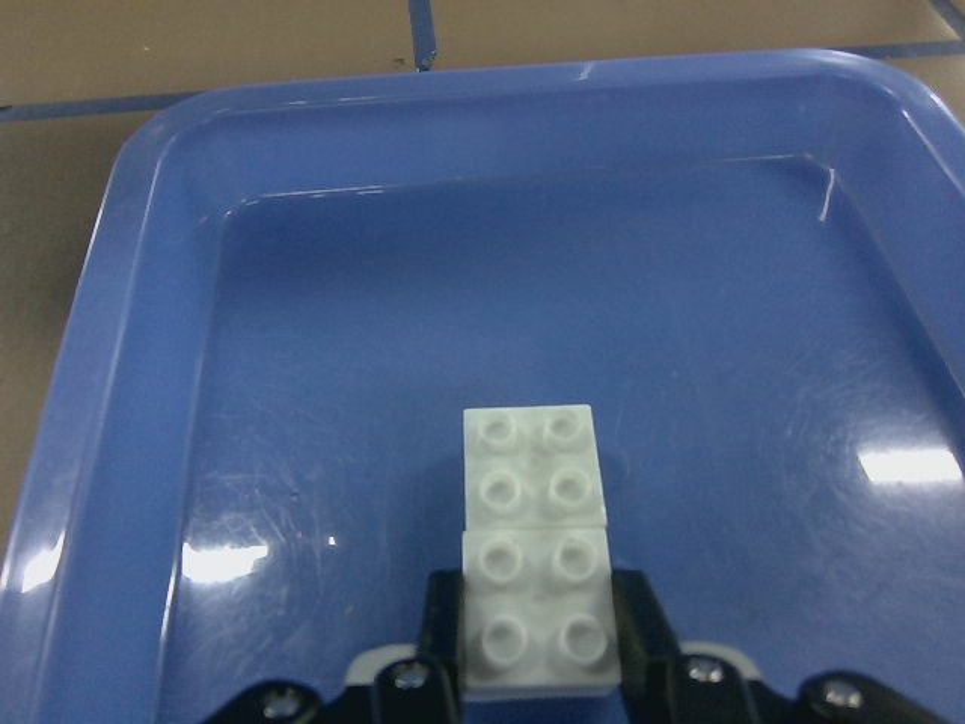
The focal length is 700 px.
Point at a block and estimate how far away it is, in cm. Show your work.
Pixel: (531, 456)
Edges: (464, 469), (597, 466)
Size in pixels = √((597 − 464)² + (469 − 466)²) = 133 px
Real size ≈ 3.2 cm
Distance = focal length × real size ÷ size in pixels = 700 × 3.2 ÷ 133 = 16.8 cm
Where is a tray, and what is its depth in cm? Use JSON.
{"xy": [709, 249], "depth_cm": 23.4}
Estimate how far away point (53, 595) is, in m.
0.142
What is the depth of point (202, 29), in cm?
31.5
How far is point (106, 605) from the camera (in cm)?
15.5
